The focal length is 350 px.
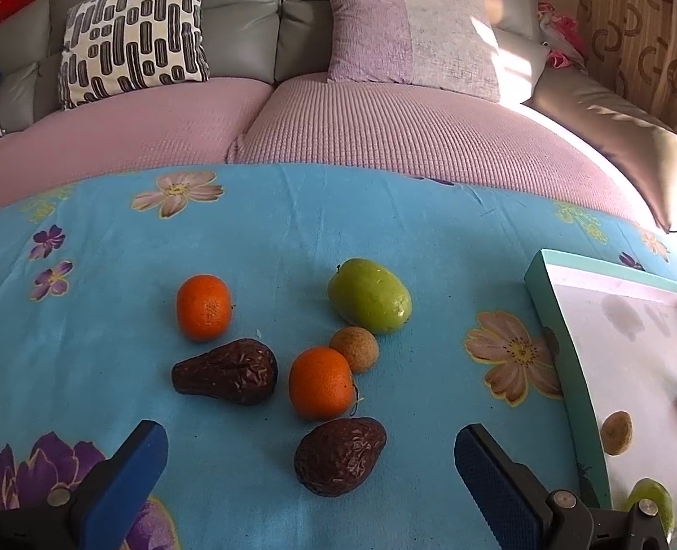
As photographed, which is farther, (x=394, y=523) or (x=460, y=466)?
(x=394, y=523)

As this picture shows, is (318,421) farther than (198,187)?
No

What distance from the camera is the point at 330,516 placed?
12.7cm

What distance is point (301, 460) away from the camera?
0.421 feet

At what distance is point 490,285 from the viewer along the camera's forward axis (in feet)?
0.814

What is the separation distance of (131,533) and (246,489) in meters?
0.063

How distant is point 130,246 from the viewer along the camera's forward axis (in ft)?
0.791

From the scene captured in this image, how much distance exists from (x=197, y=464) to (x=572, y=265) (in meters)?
0.298

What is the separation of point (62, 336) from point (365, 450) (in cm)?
20.7

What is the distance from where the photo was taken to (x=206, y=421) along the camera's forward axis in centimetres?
15.6

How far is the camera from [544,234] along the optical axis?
0.303m

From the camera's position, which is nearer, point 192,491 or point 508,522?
point 508,522

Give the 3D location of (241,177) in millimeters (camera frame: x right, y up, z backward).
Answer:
(-92, 97, -320)

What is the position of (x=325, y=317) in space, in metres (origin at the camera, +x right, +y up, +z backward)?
(-0.008, -0.026, -0.212)

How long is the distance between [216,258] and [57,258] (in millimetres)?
152

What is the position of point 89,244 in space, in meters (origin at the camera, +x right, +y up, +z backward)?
(-0.210, 0.034, -0.240)

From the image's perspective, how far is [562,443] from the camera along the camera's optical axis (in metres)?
0.158

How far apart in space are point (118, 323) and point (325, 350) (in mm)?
140

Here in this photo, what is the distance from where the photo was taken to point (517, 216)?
1.040 ft

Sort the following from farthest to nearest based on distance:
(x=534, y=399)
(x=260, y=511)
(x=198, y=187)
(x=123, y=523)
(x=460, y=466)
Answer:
(x=198, y=187), (x=534, y=399), (x=260, y=511), (x=460, y=466), (x=123, y=523)

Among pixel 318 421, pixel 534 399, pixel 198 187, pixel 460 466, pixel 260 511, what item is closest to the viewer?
pixel 460 466

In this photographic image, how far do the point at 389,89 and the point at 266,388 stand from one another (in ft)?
1.936

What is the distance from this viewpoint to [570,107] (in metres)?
0.678
